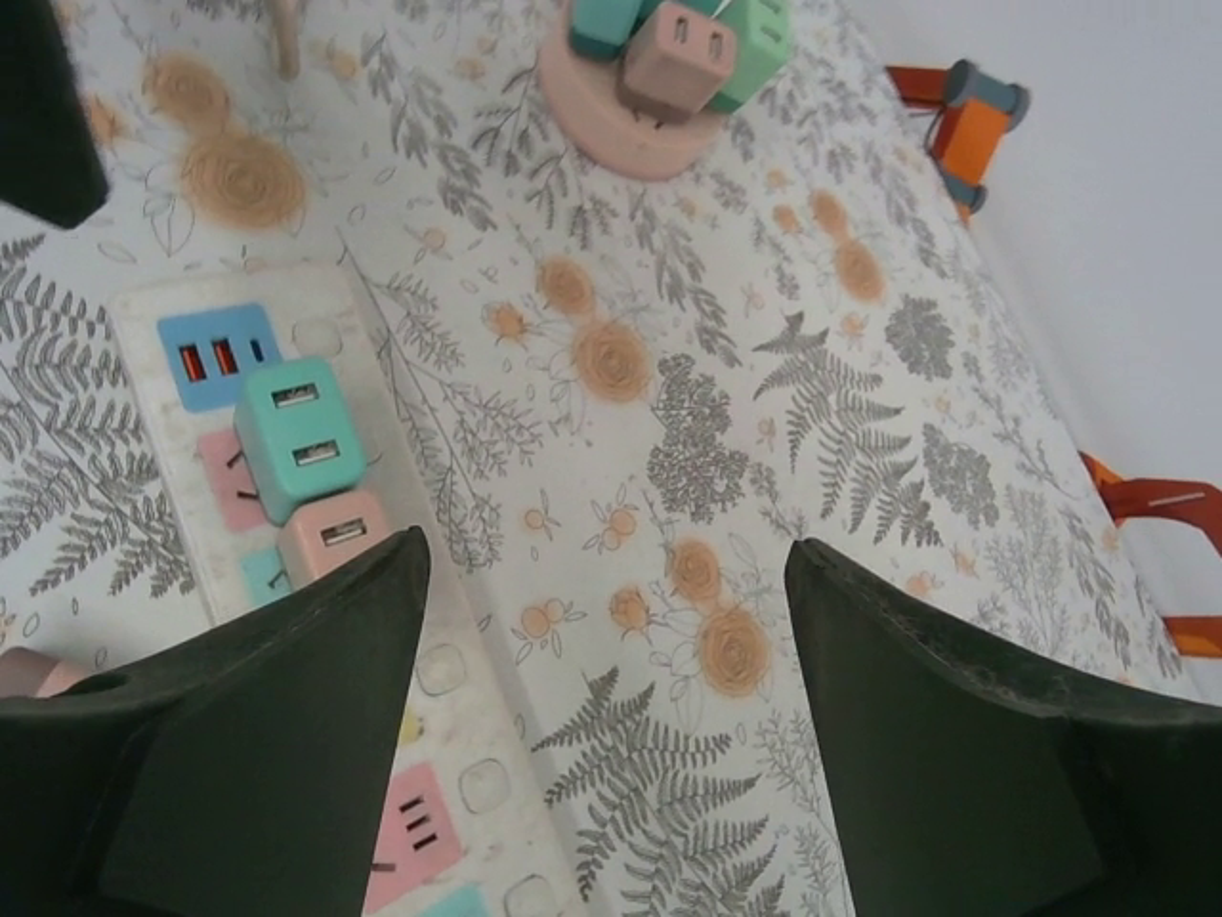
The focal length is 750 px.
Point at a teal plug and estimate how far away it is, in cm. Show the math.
Position in the image: (296, 440)
Edge pixels: (271, 365), (320, 498)
Size in pixels = sqrt((320 - 271)**2 + (498 - 365)**2) = 142 px
Real size ~ 4.1 cm
Distance = focal length * real size / size in pixels = 750 * 4.1 / 142 = 21.7 cm
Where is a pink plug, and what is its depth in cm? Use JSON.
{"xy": [335, 545], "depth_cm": 21.0}
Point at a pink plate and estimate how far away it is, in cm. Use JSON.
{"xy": [592, 106], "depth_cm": 36.4}
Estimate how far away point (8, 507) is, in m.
0.239
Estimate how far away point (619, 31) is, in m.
0.345
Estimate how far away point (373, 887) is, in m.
0.231
